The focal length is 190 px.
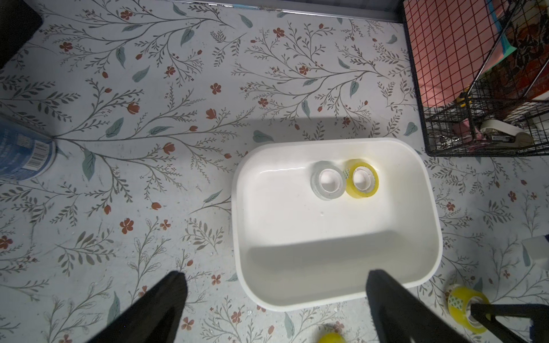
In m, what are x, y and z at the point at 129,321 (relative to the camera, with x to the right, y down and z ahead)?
(-0.048, 0.047, 0.064)

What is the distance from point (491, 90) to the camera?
1.149 feet

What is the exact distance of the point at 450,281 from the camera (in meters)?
0.291

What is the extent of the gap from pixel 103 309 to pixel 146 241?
0.261 ft

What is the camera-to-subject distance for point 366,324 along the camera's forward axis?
0.859 ft

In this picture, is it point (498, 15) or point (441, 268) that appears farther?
point (441, 268)

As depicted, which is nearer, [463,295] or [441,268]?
[463,295]

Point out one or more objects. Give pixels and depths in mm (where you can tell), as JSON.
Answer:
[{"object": "boxed yellow roll", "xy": [362, 177], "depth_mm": 291}, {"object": "clear roll", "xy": [328, 180]}]

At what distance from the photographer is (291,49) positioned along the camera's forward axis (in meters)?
0.327

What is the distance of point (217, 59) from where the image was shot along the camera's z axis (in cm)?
30.4

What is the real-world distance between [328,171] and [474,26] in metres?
0.267

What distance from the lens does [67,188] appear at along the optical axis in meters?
0.241

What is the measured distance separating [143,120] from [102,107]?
0.056m

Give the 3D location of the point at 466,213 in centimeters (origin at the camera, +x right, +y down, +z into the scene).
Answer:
(31.8, 6.5, 31.7)

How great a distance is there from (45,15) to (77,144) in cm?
19.4

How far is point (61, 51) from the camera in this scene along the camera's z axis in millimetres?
271

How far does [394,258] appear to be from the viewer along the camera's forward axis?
0.261 metres

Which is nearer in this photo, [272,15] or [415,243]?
[415,243]
